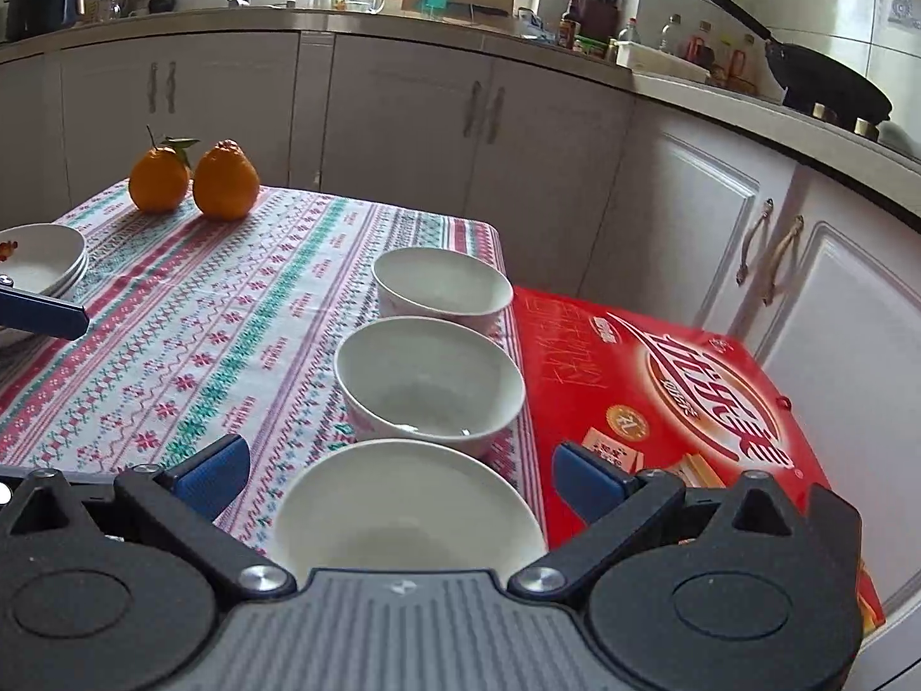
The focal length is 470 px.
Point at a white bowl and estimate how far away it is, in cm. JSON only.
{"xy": [424, 379], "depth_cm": 30.8}
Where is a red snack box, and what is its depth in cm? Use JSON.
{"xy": [646, 391], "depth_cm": 38.4}
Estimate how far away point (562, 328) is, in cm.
44.7
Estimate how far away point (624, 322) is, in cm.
47.6
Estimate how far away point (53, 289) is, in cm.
28.5
